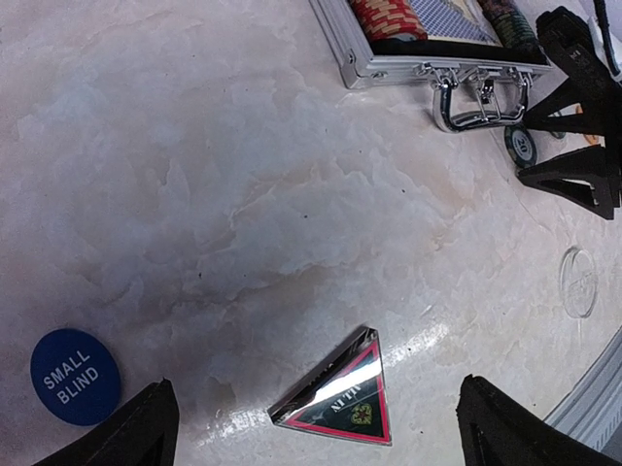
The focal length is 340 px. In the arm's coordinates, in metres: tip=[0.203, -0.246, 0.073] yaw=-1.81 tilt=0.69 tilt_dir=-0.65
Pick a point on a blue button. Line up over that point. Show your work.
Blue button: at (74, 371)
Spot straight below the gripper: (271, 360)
Error right in the image ≈ -0.098 m
Error up in the image ≈ -0.007 m
Image right, in the arm's axes = (cos(yaw), sin(yaw)) = (cos(-1.81), sin(-1.81)) = (-0.237, -0.972)
Image up, in the arm's axes = (-sin(yaw), cos(yaw)) = (0.972, -0.237)
Move = error right * image right + error up * image up = -0.098 * (-0.237, -0.972) + (-0.007) * (0.972, -0.237) = (0.016, 0.097) m
Target = tip + move = (0.203, -0.246) + (0.016, 0.097) = (0.219, -0.149) m
Distance to move = sqrt(0.016^2 + 0.097^2) = 0.098 m
Lined up before moving (within 0.02 m)? 0.098 >= 0.02, so no
